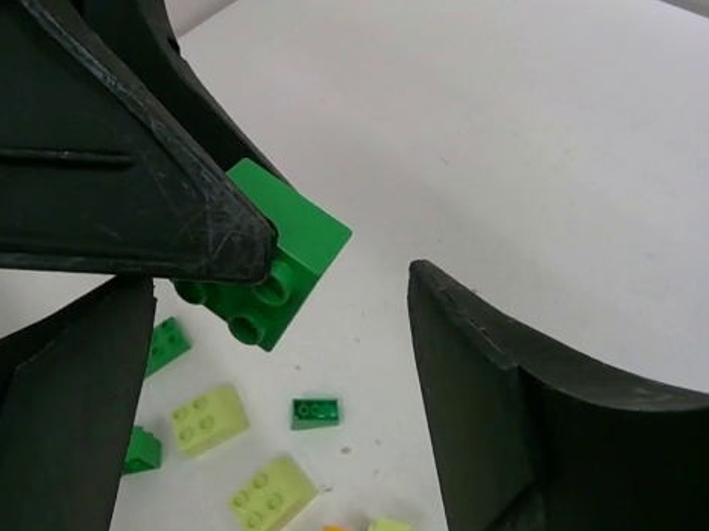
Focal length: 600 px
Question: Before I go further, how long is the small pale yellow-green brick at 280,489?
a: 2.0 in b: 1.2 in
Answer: a

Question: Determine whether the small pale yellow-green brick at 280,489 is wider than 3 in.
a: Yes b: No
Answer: b

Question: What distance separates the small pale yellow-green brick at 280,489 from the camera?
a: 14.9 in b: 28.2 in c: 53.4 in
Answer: a

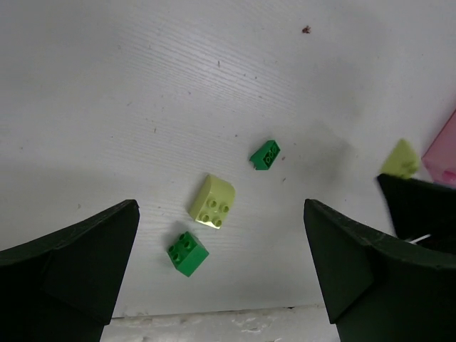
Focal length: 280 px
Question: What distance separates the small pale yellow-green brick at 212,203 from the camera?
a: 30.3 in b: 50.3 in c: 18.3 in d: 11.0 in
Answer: d

